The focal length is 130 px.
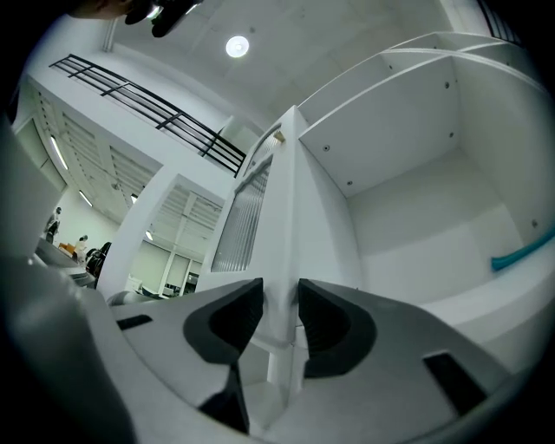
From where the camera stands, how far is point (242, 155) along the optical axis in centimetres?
258.1

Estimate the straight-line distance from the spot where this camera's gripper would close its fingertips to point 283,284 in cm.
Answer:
1.6

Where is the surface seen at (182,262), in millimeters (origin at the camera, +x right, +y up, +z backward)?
(-4800, -2225, -5511)

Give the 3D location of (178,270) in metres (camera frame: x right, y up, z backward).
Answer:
(-4.905, -2.600, -5.229)

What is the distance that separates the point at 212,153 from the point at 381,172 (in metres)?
2.824

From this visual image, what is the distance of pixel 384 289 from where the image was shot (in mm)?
206

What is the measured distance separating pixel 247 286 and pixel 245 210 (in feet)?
0.633

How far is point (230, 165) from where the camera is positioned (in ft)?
7.838

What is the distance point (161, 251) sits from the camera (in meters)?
4.773

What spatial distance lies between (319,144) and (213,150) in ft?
8.854

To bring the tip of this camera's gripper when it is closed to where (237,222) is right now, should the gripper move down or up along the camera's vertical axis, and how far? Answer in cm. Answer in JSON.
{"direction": "up", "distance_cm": 4.3}

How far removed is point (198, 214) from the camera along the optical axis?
2.447 m

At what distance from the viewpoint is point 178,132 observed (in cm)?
177.7

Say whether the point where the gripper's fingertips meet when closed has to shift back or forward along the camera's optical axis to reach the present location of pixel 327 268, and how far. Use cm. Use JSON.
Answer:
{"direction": "forward", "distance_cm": 4.6}

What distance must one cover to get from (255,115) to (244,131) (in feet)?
1.775

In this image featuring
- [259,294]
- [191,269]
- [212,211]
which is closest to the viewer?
[259,294]

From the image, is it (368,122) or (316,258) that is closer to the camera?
(316,258)

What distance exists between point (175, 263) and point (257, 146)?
23.913 ft

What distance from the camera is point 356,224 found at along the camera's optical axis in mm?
316

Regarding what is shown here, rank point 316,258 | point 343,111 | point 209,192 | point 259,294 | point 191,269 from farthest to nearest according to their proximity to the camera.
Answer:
point 191,269 > point 209,192 > point 343,111 > point 316,258 > point 259,294

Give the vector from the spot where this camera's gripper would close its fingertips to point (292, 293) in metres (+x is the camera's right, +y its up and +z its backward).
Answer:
(0.020, -0.018, -0.006)

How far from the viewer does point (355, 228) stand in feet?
1.029

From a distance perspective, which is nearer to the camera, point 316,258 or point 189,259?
point 316,258

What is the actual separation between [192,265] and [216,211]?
18.061 feet

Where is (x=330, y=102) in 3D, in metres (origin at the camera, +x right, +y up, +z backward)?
(0.192, 0.424, -0.372)

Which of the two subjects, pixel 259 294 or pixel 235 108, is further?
pixel 235 108

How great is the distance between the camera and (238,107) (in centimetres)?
278.2
